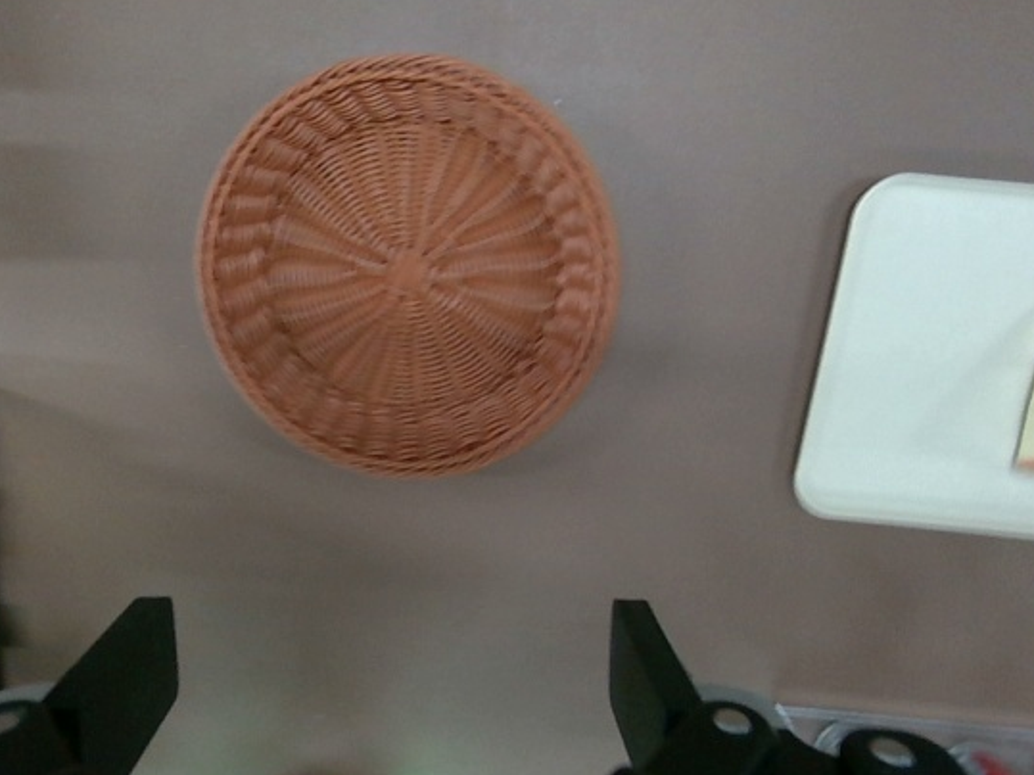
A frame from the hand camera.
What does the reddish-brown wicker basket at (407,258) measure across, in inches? 11.4 in
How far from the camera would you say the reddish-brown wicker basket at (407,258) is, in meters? 0.556 m
